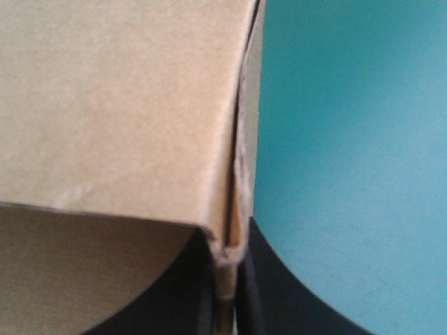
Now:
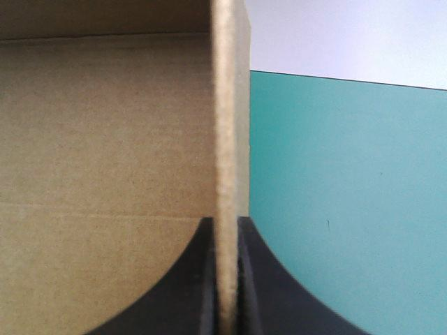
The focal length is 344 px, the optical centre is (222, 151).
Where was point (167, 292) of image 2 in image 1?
on the gripper
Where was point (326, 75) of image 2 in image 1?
out of view
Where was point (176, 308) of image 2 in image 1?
on the gripper
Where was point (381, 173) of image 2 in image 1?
out of view
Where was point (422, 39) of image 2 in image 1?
out of view
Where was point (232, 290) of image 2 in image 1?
moved
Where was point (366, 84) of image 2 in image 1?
out of view
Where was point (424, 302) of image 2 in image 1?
out of view
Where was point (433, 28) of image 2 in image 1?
out of view
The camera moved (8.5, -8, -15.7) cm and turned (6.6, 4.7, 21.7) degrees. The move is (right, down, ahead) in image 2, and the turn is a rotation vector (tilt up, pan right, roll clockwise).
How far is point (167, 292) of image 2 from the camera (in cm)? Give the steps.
Match in image 1: it moves with the camera, so can't triangulate
Estimated depth ≈ 7.4 cm
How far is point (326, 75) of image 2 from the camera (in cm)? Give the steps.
Match in image 1: out of view, so can't triangulate
Estimated depth ≈ 51.2 cm
